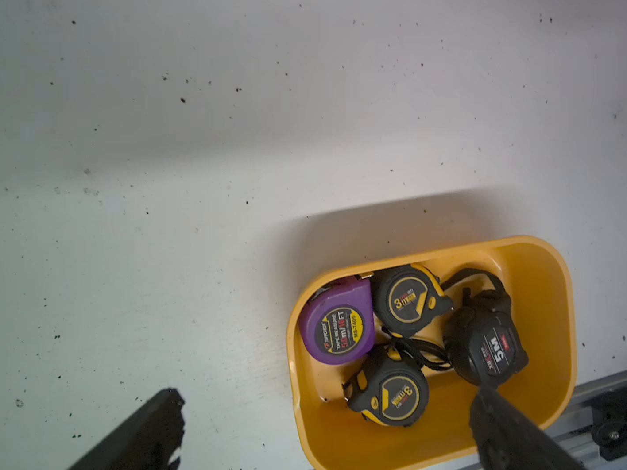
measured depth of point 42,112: 25.0 centimetres
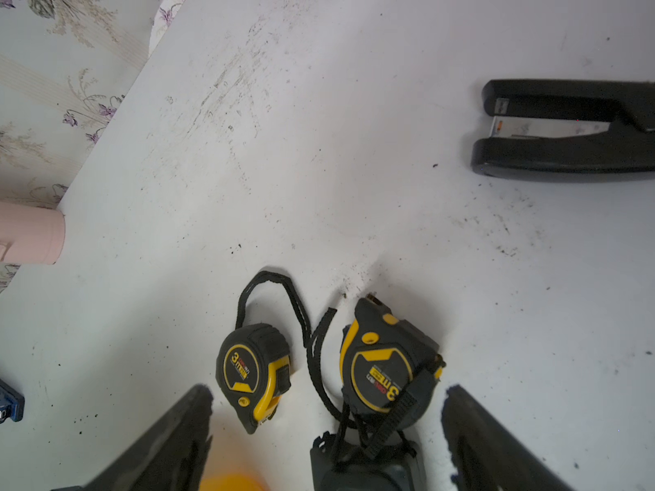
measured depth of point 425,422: 19.1 centimetres
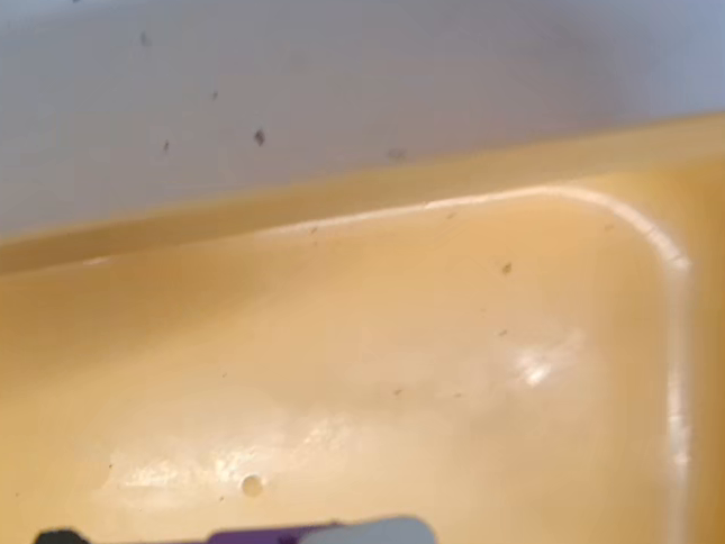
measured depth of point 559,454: 21.2 centimetres
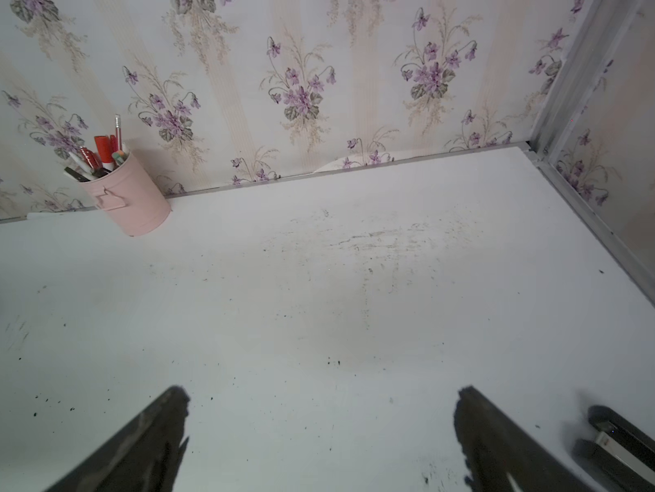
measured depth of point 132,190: 43.1 centimetres
